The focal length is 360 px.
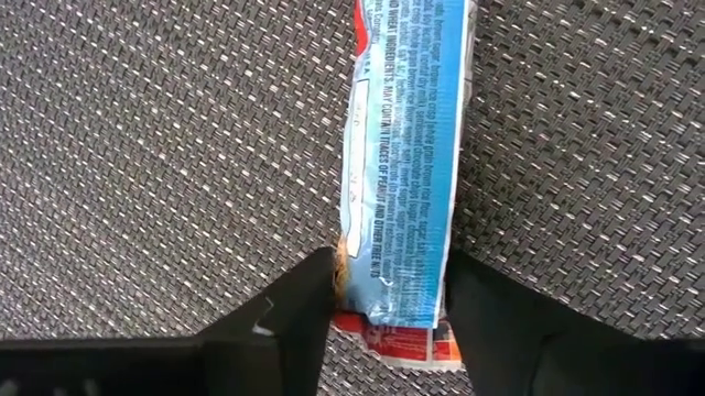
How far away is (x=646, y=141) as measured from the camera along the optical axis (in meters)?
0.091

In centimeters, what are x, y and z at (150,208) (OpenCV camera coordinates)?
(-7.5, 0.3, 12.9)

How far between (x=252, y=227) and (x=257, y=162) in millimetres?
22

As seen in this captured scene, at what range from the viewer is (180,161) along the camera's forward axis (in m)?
0.124

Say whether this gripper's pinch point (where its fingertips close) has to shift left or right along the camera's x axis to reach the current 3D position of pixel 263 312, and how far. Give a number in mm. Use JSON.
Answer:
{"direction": "left", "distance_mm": 27}

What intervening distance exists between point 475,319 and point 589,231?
4.4 centimetres

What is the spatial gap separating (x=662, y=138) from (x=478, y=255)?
2.18 inches

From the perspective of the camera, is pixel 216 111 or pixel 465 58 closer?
pixel 465 58

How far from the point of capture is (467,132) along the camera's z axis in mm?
101

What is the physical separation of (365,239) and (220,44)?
8.2 cm

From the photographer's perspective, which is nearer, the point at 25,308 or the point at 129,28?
the point at 129,28

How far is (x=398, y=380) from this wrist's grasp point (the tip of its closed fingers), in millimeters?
39

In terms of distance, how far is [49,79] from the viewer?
5.21 inches

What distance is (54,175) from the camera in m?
0.137

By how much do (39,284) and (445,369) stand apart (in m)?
0.164

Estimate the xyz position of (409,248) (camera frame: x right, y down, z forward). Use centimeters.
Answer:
(1.2, 1.1, 8.3)

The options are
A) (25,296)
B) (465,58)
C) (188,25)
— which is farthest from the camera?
(25,296)

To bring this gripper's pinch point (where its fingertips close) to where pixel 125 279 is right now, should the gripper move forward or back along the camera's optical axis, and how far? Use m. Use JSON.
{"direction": "forward", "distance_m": 0.026}

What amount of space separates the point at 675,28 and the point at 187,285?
0.536ft

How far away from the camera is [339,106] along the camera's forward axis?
10.8 cm

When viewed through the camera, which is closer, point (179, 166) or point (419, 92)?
point (419, 92)

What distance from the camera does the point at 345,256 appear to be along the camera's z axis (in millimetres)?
87

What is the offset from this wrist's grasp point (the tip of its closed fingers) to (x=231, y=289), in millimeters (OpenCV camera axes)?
(-54, 12, 15)

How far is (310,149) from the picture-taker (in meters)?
0.112

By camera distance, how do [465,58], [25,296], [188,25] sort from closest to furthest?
[465,58] < [188,25] < [25,296]

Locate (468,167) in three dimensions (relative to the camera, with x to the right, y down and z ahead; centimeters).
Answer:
(3.3, -1.0, 10.3)

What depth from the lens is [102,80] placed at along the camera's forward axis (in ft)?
0.416
